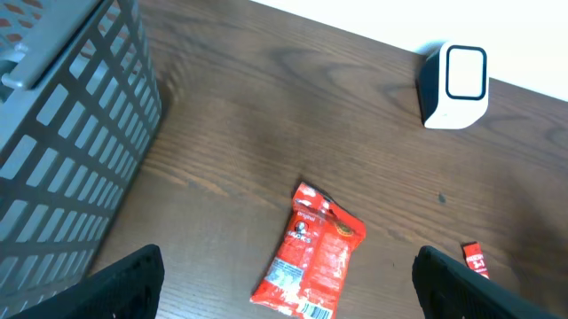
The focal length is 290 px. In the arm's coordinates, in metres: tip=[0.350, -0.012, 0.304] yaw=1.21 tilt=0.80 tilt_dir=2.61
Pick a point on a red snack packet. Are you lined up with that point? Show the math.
Red snack packet: at (300, 287)
Going straight down, the gripper lands at: (242, 258)
Offset right in the image ≈ 0.072 m
Offset up in the image ≈ -0.034 m
Image right, in the arm's axes = (cos(yaw), sin(yaw)) = (cos(1.21), sin(1.21)) = (0.353, 0.936)
Image up, in the arm's axes = (-sin(yaw), cos(yaw)) = (-0.936, 0.353)
Move = offset right × image right + offset up × image up = 0.072 × (0.353, 0.936) + (-0.034) × (-0.936, 0.353) = (0.057, 0.055) m
New position = tip + move = (0.350, -0.012) + (0.057, 0.055) = (0.407, 0.043) m
Length of the move = √(0.057² + 0.055²) = 0.079 m
Lined up (within 0.02 m)? 0.079 ≥ 0.02, so no
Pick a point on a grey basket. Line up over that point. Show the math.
Grey basket: at (82, 105)
Going straight down, the gripper lands at: (242, 258)
Offset right in the image ≈ -0.128 m
Offset up in the image ≈ 0.100 m
Image right, in the arm's axes = (cos(yaw), sin(yaw)) = (cos(1.21), sin(1.21)) = (0.353, 0.936)
Image up, in the arm's axes = (-sin(yaw), cos(yaw)) = (-0.936, 0.353)
Move = offset right × image right + offset up × image up = -0.128 × (0.353, 0.936) + 0.100 × (-0.936, 0.353) = (-0.139, -0.085) m
New position = tip + move = (0.350, -0.012) + (-0.139, -0.085) = (0.211, -0.097) m
Length of the move = √((-0.139)² + (-0.085)²) = 0.163 m
Lined up before the move (within 0.02 m)? 0.163 ≥ 0.02, so no
